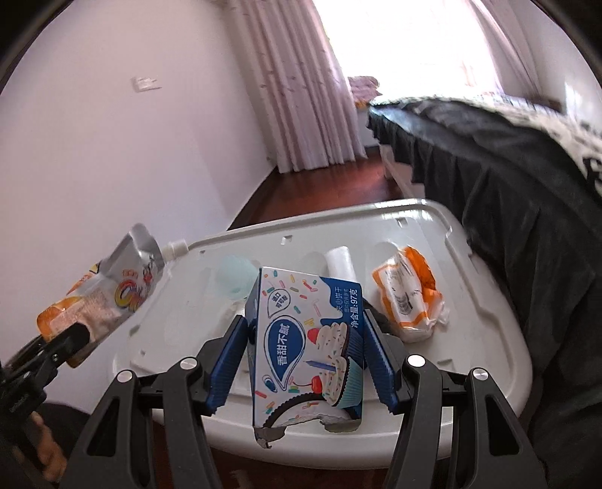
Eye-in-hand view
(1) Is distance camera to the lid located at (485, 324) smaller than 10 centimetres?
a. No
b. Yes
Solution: a
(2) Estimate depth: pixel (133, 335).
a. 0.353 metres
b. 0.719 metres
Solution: a
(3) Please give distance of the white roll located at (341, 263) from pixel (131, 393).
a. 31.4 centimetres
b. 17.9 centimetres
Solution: a
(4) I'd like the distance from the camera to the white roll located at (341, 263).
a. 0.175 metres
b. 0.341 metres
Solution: b
